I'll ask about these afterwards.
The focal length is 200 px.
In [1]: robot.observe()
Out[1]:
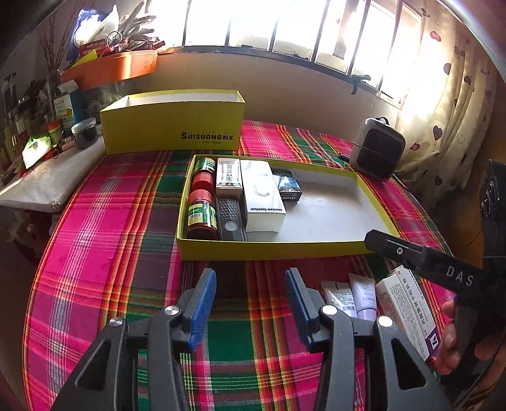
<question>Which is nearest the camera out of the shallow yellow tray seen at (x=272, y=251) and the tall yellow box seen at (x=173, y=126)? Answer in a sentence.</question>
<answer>Depth-wise, of the shallow yellow tray seen at (x=272, y=251) and the tall yellow box seen at (x=173, y=126), the nearer is the shallow yellow tray.</answer>
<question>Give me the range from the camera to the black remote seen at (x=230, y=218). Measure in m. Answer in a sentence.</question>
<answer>From the lens, the black remote seen at (x=230, y=218) is about 0.195 metres away.</answer>
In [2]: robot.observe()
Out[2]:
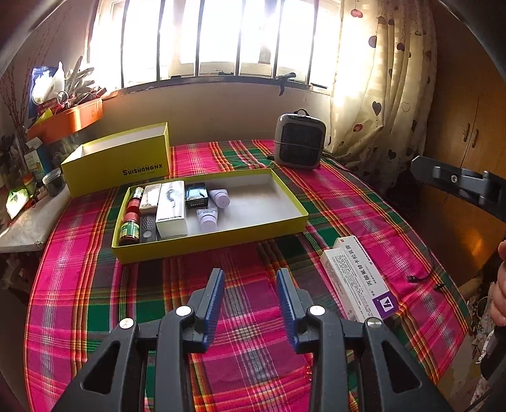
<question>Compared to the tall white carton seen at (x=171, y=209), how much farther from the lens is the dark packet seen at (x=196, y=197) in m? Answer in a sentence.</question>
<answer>With the tall white carton seen at (x=171, y=209) set to zero depth, the dark packet seen at (x=196, y=197) sits at 0.048 metres.</answer>
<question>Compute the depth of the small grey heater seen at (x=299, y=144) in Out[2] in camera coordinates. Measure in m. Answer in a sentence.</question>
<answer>The small grey heater seen at (x=299, y=144) in Out[2] appears at a camera distance of 0.418 metres.</answer>
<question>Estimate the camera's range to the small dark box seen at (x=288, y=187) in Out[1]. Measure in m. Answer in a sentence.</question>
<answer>The small dark box seen at (x=288, y=187) in Out[1] has a depth from the camera of 0.256 metres.</answer>
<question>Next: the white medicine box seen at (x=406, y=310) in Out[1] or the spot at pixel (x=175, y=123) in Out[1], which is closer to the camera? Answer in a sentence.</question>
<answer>Weighing the white medicine box seen at (x=406, y=310) in Out[1] against the spot at pixel (x=175, y=123) in Out[1] for camera distance, the nearer is the white medicine box seen at (x=406, y=310) in Out[1].</answer>
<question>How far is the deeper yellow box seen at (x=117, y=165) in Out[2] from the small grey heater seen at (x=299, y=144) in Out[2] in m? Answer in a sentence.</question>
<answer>The distance separating the deeper yellow box seen at (x=117, y=165) in Out[2] and the small grey heater seen at (x=299, y=144) in Out[2] is roughly 0.412 metres.</answer>
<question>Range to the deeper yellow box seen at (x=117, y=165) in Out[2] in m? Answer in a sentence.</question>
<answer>The distance between the lens and the deeper yellow box seen at (x=117, y=165) in Out[2] is 0.332 metres.</answer>
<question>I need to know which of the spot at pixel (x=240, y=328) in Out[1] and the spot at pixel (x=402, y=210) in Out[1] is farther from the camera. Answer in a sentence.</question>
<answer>Of the spot at pixel (x=240, y=328) in Out[1] and the spot at pixel (x=402, y=210) in Out[1], the camera is farther from the spot at pixel (x=402, y=210) in Out[1].</answer>
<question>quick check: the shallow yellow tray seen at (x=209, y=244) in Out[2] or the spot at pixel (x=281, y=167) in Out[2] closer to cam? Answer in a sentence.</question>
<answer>Of the shallow yellow tray seen at (x=209, y=244) in Out[2] and the spot at pixel (x=281, y=167) in Out[2], the camera is closer to the shallow yellow tray seen at (x=209, y=244) in Out[2].</answer>
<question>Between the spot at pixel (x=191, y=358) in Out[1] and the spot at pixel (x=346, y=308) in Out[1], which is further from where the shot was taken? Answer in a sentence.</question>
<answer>Comparing how far the spot at pixel (x=346, y=308) in Out[1] and the spot at pixel (x=191, y=358) in Out[1] are from the camera, the farther is the spot at pixel (x=346, y=308) in Out[1].</answer>
